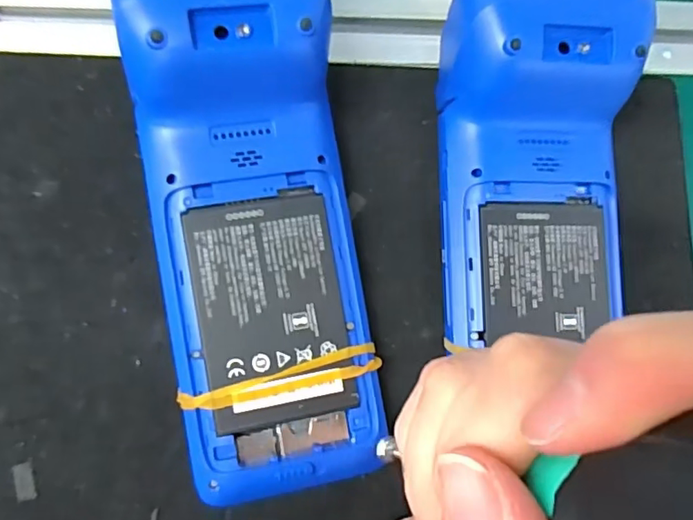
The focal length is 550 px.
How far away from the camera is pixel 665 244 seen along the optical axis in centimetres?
28.5

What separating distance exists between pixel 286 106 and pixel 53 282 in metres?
0.120

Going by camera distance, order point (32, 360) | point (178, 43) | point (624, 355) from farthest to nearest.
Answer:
point (32, 360) → point (178, 43) → point (624, 355)

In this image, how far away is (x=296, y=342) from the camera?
0.220 m

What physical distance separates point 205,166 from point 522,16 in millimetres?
138

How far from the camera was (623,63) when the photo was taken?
232 millimetres

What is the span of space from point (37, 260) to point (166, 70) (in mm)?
95

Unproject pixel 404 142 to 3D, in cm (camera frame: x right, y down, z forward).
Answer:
(2.7, -5.5, 26.2)

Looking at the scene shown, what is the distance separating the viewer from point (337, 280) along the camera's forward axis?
0.227m

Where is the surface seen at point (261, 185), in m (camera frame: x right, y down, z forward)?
(-0.035, -0.030, 0.222)

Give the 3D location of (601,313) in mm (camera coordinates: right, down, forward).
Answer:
(111, 24, 250)

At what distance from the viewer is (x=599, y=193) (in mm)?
257

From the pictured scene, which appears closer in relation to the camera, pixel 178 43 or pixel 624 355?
pixel 624 355

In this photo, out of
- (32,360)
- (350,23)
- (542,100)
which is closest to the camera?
(32,360)

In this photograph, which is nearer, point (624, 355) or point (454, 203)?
point (624, 355)

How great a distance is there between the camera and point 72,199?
224mm

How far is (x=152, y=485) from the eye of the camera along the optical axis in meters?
0.218

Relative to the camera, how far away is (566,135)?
0.249 metres

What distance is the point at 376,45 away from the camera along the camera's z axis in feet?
0.885

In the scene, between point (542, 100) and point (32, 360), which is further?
point (542, 100)

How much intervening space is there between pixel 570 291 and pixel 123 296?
0.636 ft

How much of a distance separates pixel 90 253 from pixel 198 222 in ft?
0.161

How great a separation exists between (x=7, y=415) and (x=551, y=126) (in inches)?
10.11
